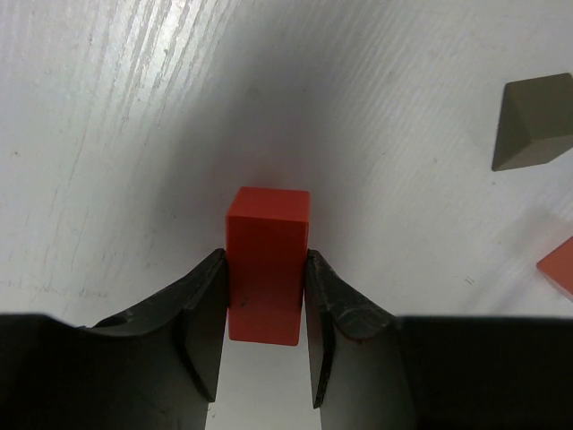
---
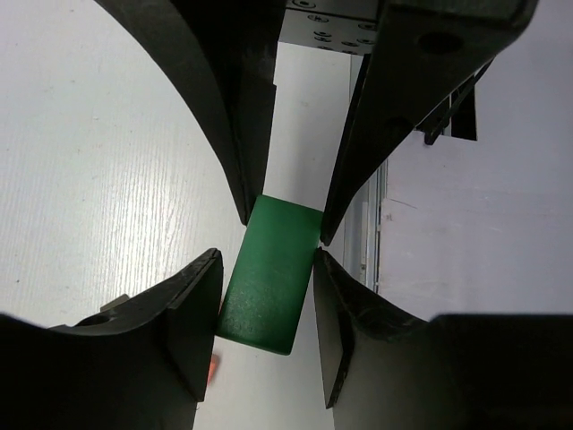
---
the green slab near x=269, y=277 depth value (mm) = 135
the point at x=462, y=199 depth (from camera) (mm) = 439
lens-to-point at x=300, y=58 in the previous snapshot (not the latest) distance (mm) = 132
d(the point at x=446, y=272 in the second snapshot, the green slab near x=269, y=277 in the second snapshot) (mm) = 358
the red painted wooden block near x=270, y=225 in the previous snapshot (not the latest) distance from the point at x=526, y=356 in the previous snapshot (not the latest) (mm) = 95
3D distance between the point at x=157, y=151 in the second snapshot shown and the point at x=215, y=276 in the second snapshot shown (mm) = 288
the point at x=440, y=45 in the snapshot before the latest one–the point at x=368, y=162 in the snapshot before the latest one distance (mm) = 53
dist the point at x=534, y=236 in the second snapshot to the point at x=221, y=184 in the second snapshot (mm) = 407
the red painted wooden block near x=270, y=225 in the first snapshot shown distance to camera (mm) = 122
